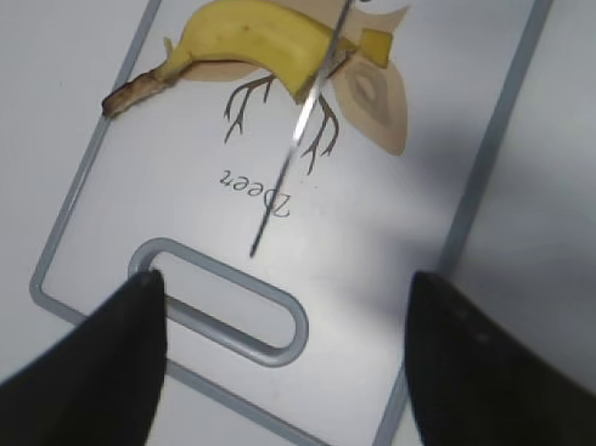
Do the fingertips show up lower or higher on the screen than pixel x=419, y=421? Higher
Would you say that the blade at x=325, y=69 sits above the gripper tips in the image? Yes
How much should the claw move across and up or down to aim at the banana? Left: 1.4 cm; up: 2.3 cm
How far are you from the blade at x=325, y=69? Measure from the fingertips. 22.0 cm
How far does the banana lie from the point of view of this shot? 32.4 cm
